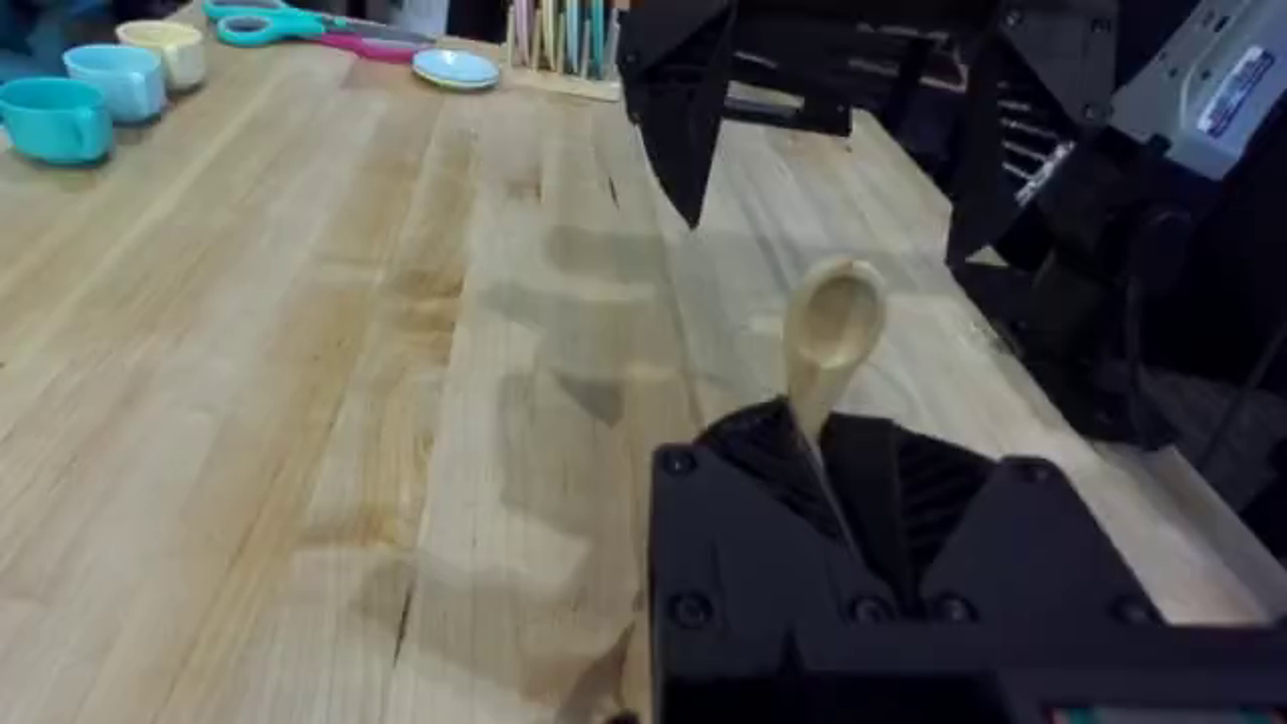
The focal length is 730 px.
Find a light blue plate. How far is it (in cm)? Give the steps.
Position in the image: (453, 67)
Edges: (412, 61), (498, 73)
Apparent size = sqrt((498 - 412)^2 + (73 - 61)^2) = 87 px
Real size ≈ 8.0 cm
Distance from the camera = focal length * real size / apparent size = 730 * 8.0 / 87 = 67.1 cm
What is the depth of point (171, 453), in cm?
30.9
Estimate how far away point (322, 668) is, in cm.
25.1
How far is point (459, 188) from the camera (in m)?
0.55
